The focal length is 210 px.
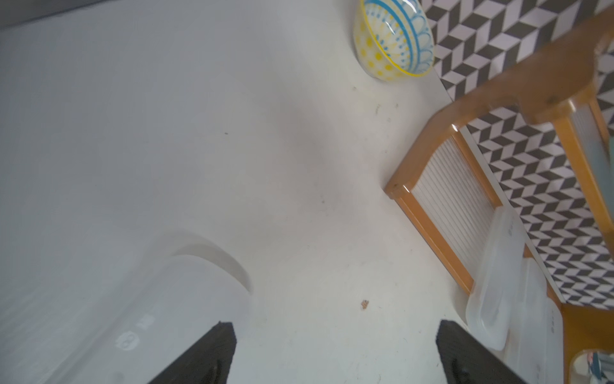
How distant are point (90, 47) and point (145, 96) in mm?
43

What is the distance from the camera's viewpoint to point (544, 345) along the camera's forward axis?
1.173 feet

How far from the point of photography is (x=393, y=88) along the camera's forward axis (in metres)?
0.322

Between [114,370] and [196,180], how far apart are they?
128mm

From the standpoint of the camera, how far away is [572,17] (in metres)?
0.281

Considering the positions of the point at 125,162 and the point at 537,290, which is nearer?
the point at 125,162

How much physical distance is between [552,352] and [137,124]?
2.120 ft

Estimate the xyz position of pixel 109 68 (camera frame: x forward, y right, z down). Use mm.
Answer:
(162, -162, -96)

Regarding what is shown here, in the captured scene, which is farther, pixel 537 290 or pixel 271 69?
pixel 537 290

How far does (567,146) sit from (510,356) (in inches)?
12.23

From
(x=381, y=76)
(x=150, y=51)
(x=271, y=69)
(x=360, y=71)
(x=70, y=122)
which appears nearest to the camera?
(x=70, y=122)

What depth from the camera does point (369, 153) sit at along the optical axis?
0.280 meters

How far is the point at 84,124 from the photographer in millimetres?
150

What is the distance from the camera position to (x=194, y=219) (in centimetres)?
17.3

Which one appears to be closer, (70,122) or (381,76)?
(70,122)

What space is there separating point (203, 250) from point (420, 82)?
0.392 m

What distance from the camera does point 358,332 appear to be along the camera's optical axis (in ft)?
0.765

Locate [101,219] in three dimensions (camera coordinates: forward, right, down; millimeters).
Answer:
(146, -152, 9)

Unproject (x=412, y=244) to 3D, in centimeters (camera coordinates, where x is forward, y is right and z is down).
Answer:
(29.4, 12.0, 5.0)

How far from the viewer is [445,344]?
8.8cm

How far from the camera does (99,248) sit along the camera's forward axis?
143 millimetres

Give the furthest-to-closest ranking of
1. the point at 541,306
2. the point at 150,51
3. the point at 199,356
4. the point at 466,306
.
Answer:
the point at 541,306 → the point at 466,306 → the point at 150,51 → the point at 199,356

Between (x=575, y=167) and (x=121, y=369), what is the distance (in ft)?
1.175
